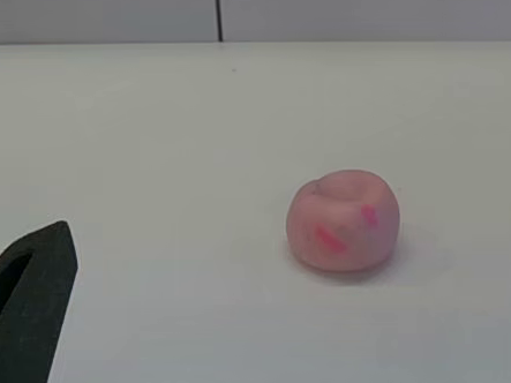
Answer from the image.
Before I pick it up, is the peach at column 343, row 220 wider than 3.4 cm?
yes
